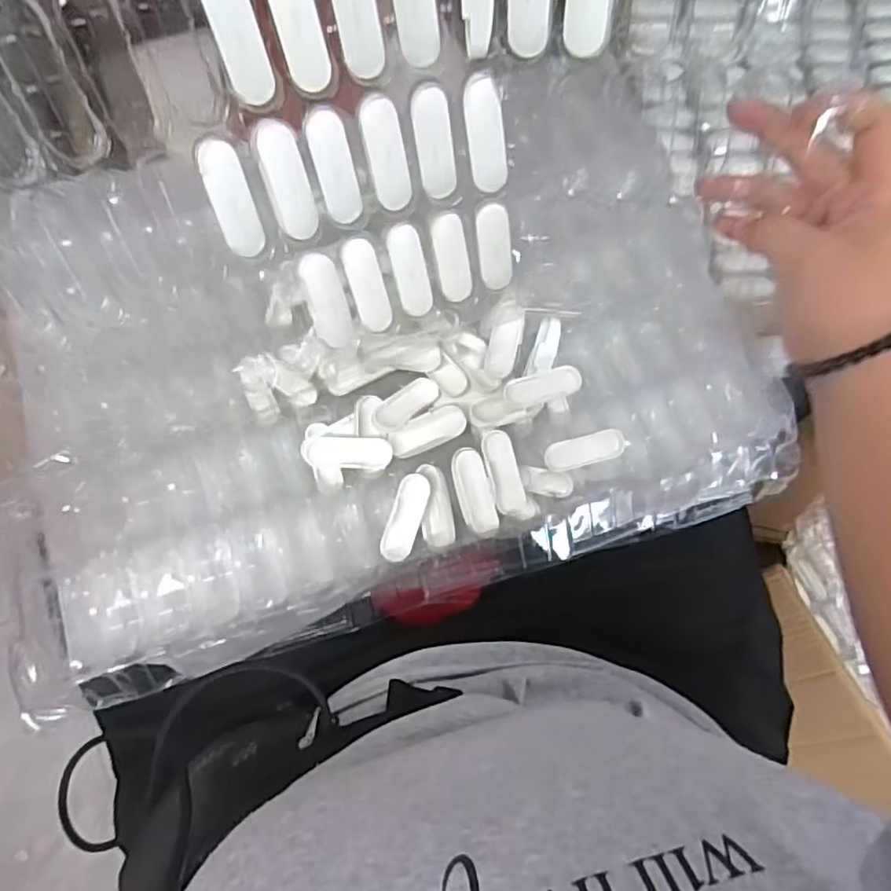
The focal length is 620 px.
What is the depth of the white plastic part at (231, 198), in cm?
35.8
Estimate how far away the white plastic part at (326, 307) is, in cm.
41.0
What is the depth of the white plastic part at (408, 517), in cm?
47.0
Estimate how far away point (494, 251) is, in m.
0.43
